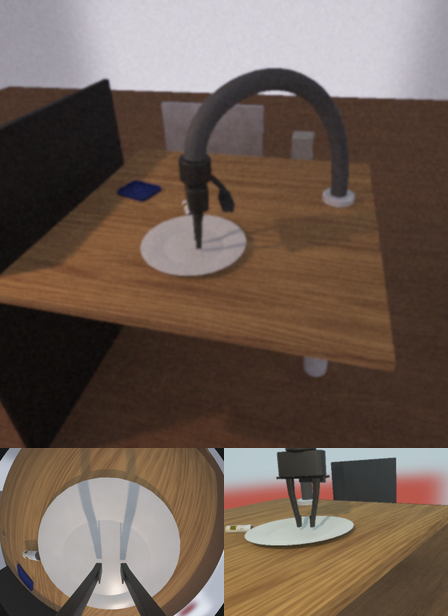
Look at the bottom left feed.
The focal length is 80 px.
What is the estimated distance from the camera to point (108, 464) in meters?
0.10

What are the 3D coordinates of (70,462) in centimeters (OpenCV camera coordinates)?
(-7.3, -12.0, 9.4)

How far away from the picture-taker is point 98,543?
115 millimetres

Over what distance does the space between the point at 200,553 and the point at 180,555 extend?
0.09 m

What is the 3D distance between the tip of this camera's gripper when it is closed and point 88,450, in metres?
0.20

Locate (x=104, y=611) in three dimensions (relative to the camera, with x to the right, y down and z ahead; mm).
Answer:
(-21, 238, 162)

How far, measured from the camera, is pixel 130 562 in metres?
0.12

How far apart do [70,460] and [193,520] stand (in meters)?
0.26

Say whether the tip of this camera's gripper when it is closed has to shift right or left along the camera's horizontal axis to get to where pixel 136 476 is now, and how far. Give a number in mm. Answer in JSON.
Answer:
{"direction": "right", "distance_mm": 37}

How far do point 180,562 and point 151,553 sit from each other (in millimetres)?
91

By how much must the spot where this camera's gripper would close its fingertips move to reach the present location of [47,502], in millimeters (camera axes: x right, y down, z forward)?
(-115, -104, -3)

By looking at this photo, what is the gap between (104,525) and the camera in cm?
11.0

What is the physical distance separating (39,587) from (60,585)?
0.16 metres

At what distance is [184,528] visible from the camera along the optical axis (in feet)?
0.37

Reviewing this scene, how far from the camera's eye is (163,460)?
8.8 centimetres

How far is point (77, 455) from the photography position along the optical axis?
91mm

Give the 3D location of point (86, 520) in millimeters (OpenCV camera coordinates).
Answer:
(-35, -16, 108)

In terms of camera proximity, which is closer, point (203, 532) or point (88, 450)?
point (88, 450)

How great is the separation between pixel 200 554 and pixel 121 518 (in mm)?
244

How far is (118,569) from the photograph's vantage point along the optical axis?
12.3 cm

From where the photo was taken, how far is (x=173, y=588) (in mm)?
141
